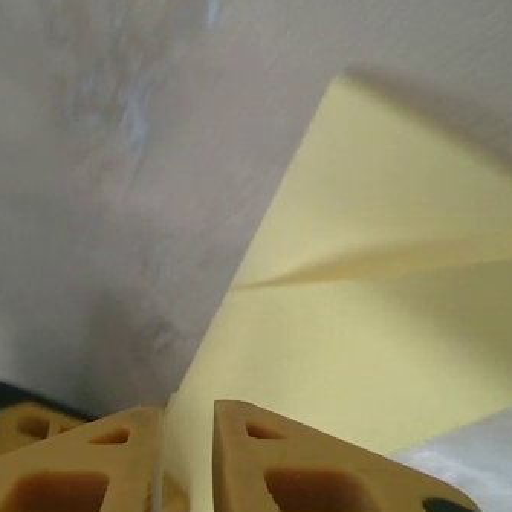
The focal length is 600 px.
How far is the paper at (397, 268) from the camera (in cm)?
13.2
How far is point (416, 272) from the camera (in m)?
0.131
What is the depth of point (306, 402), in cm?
15.3
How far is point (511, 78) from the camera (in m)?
0.115
